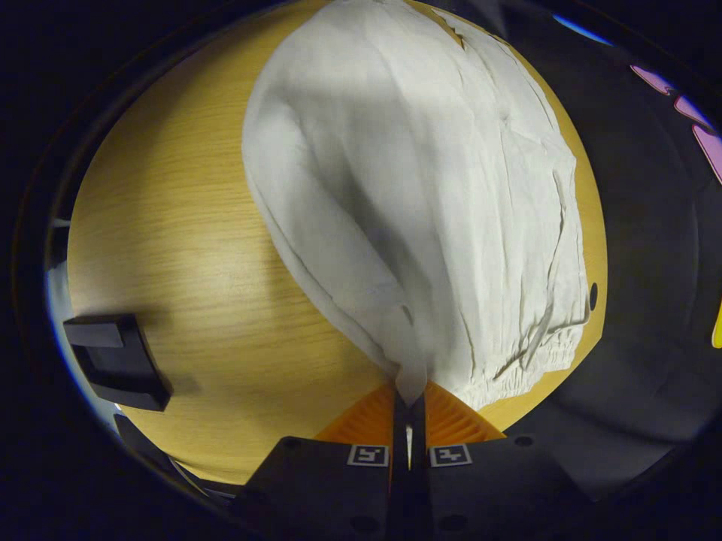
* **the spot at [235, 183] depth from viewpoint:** 0.110 meters
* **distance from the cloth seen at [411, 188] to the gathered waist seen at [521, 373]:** 0.194 meters
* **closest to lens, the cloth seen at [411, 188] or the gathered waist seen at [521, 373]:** the cloth
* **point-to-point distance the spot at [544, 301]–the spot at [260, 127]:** 0.268 meters
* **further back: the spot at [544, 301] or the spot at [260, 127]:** the spot at [544, 301]
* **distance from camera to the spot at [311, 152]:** 0.119 meters
